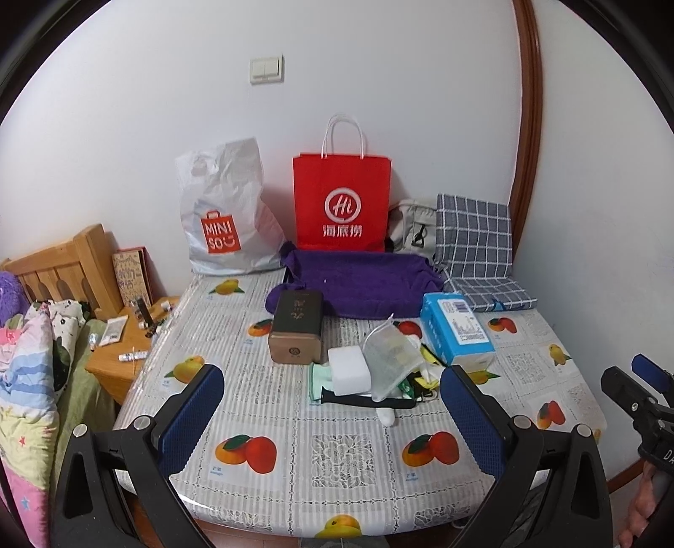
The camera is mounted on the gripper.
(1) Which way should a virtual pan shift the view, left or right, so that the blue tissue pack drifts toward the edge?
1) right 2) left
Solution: 2) left
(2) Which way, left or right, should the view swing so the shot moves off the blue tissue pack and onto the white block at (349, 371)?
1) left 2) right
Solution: 1) left
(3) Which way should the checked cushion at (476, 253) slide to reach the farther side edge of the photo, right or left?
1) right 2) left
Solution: 2) left
